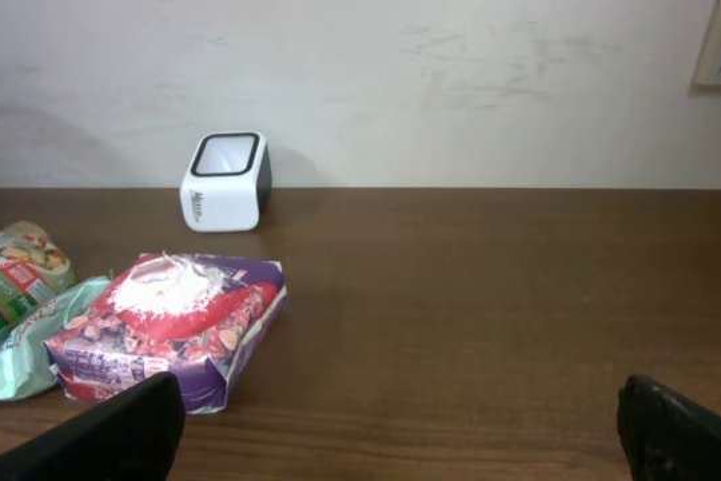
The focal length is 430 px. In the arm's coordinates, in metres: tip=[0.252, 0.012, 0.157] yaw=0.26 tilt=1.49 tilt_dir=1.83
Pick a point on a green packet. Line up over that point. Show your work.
Green packet: pixel (12, 376)
Spot straight below the gripper: below the picture
Offset right in the picture: about -0.253 m
Offset up in the picture: about 0.133 m
Picture right, in the arm's axes = (cos(yaw), sin(yaw)) = (cos(0.26), sin(0.26)) = (0.966, 0.257)
Picture up, in the arm's axes = (-sin(yaw), cos(yaw)) = (-0.257, 0.966)
Move = offset right * picture right + offset up * picture up = -0.253 * (0.966, 0.257) + 0.133 * (-0.257, 0.966) = (-0.279, 0.063) m
Target = tip + move = (0.252, 0.012) + (-0.279, 0.063) = (-0.027, 0.075) m
Length of the move = sqrt((-0.279)^2 + 0.063^2) = 0.286 m
Lined up before the move (within 0.02 m)? 0.286 >= 0.02, so no
